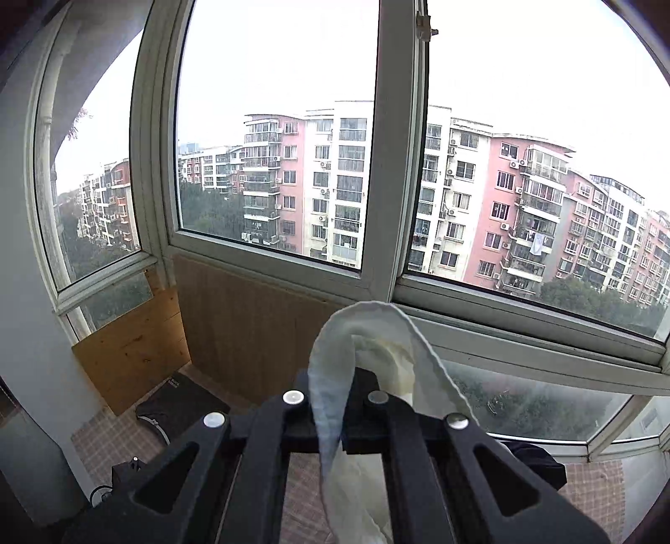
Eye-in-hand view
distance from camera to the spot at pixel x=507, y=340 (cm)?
39.8
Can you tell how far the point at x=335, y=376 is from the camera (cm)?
9.4
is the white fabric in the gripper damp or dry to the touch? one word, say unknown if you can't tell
Unknown
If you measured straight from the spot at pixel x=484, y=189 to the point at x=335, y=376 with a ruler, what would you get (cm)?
44.3
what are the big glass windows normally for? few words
Letting in light and air
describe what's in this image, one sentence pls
A black gripper holds up a piece of white fabric in a windowed balcony-like space, with pink and white apartment blocks visible outside.
